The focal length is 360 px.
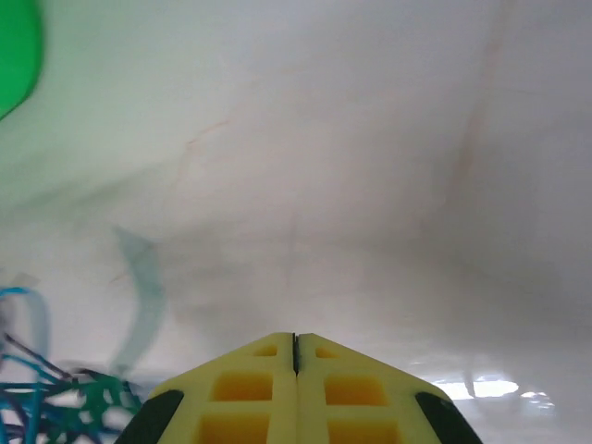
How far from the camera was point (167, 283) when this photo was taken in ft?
0.535

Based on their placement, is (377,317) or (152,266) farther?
(152,266)

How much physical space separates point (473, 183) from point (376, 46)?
0.052 metres

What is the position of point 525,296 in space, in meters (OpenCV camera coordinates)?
(0.066, 0.021, 0.103)

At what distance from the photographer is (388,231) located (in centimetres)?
11.8

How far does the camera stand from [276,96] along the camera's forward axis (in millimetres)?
130

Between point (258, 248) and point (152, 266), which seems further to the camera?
point (152, 266)

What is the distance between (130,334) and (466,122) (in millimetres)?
171

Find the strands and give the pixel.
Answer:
(42, 388)

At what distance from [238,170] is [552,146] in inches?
3.98

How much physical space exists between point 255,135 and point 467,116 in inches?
2.82

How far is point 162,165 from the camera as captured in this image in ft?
0.515

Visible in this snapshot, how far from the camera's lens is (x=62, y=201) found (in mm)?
189

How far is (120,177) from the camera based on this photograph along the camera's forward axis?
169mm

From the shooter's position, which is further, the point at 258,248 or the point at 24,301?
the point at 24,301

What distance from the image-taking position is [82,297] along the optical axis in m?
0.190

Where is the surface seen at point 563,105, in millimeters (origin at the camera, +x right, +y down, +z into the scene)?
(71, -31, 95)

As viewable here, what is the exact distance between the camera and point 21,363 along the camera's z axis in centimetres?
22.4
